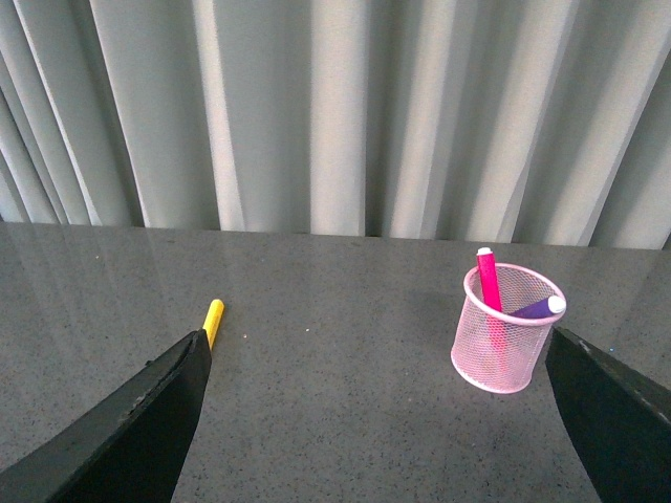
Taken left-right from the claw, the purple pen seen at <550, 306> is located 7.2 inches right.
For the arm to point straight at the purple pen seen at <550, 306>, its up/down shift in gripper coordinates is 6.1 inches down.
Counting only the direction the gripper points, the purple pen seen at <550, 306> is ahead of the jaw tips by 8.8 inches.
